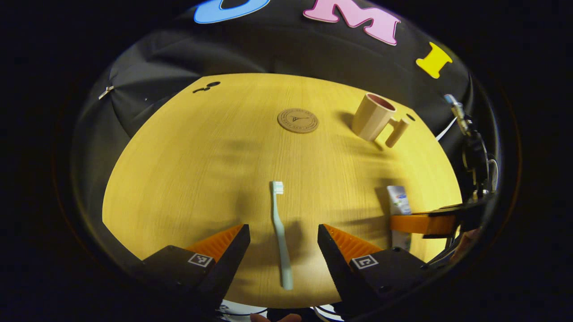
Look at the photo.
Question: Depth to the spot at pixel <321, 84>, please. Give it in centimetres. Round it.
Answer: That's 47 cm.

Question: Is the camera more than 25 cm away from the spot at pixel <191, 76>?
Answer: yes

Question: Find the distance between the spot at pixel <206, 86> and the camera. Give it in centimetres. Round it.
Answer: It's about 40 cm away.

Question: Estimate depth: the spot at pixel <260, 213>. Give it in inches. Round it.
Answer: Looks like 7 in.

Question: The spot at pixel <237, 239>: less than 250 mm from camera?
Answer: yes

